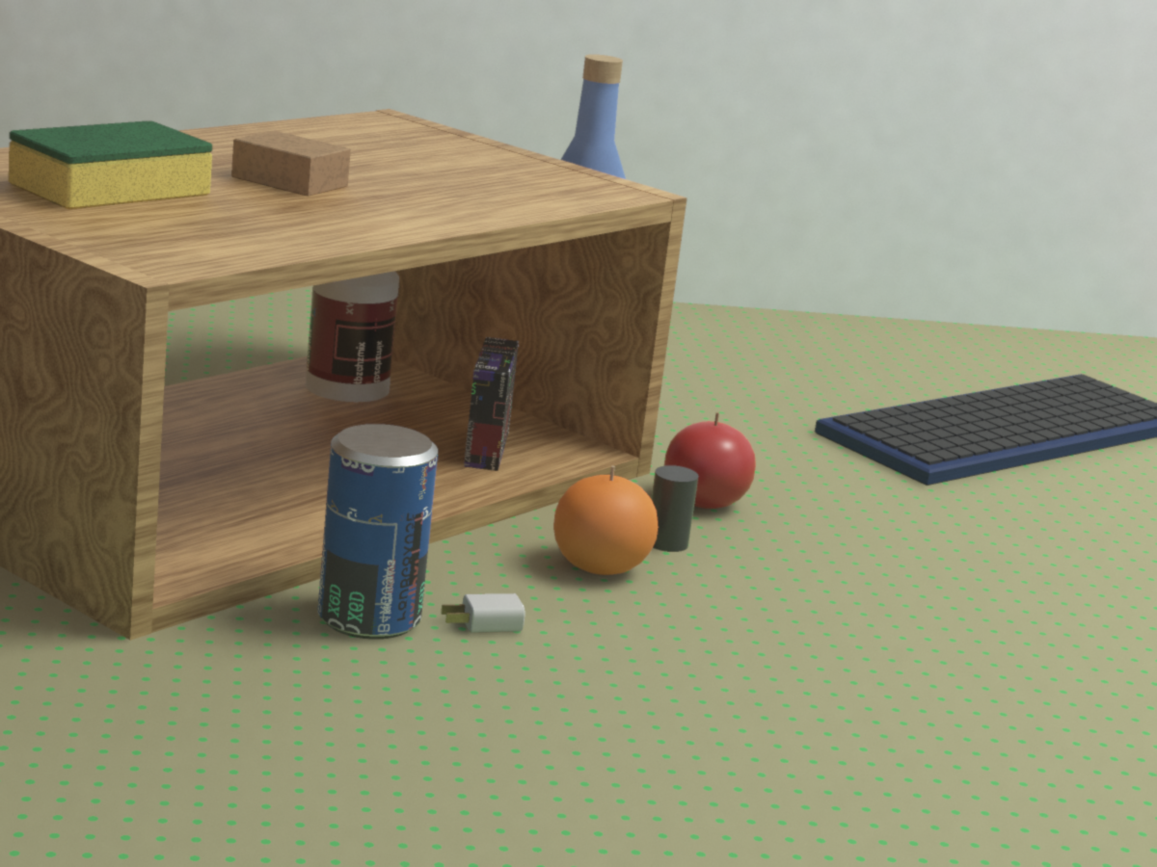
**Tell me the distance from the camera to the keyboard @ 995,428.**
1.79 meters

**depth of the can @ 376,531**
1.27 meters

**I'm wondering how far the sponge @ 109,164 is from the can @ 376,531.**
0.30 meters

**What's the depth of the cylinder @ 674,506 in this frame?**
1.48 meters

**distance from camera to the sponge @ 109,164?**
1.34 meters

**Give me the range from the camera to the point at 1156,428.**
1.87 meters

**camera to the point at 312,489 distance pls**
1.48 meters

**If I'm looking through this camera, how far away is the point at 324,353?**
1.66 meters

